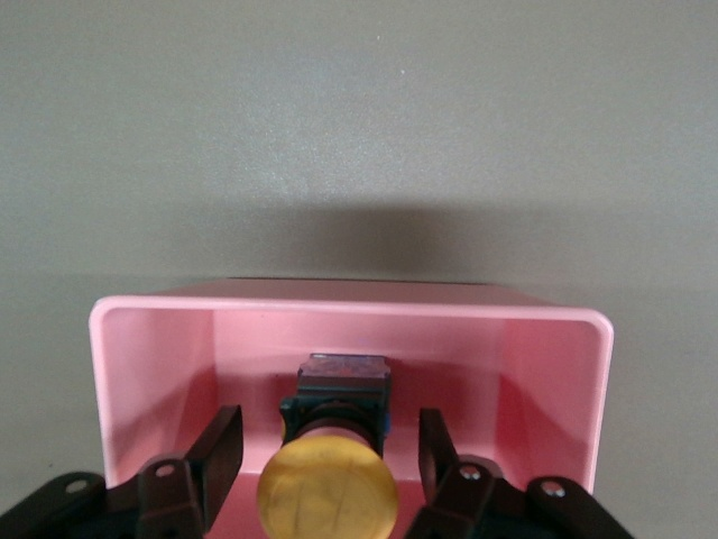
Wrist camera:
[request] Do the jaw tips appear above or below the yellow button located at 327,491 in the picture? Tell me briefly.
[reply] In the picture, the jaw tips are above the yellow button located at 327,491.
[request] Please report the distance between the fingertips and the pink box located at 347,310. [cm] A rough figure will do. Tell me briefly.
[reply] The Euclidean distance from the gripper fingertips to the pink box located at 347,310 is 7cm.
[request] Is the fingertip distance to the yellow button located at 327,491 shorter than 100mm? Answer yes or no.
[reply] yes
